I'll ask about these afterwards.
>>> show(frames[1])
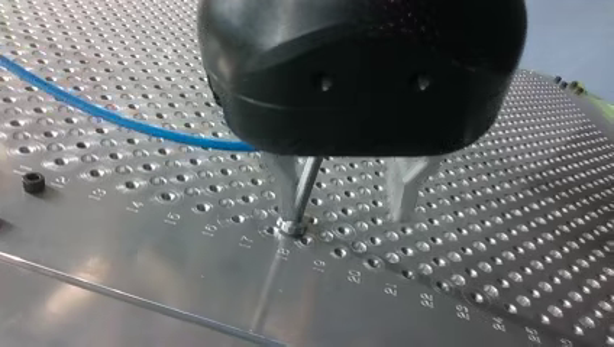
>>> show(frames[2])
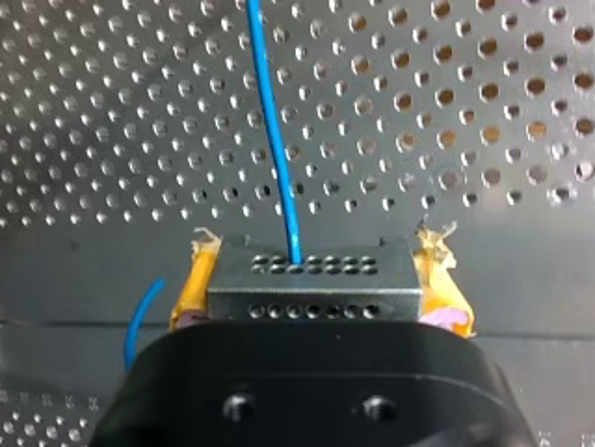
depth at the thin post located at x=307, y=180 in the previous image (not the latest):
9.1in
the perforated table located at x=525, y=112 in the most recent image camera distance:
10.4in
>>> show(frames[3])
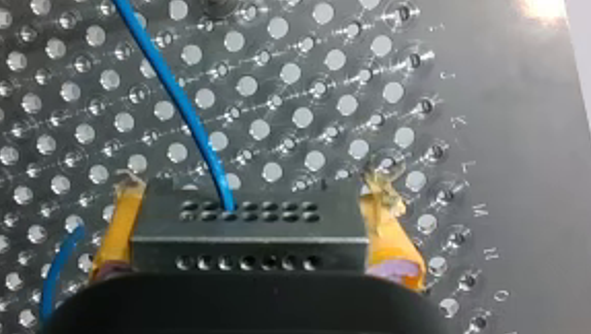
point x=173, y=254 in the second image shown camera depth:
14.1in
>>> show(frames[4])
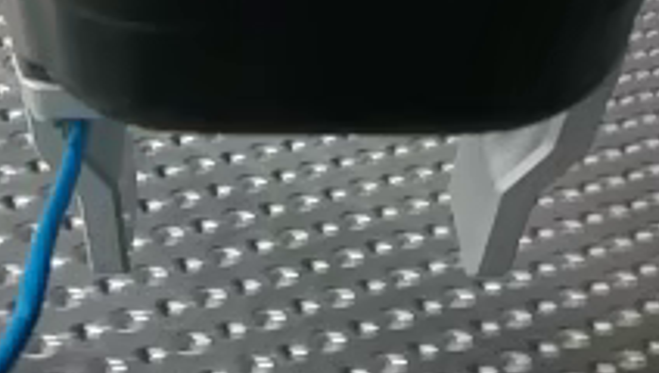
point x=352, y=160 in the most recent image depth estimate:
14.6in
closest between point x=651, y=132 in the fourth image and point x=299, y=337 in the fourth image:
point x=299, y=337 in the fourth image
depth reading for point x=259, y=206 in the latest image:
13.2in
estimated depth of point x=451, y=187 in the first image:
13.6in
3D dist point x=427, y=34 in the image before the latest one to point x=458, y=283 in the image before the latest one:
4.7in
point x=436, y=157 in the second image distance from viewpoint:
11.2in
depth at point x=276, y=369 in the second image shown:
3.1in
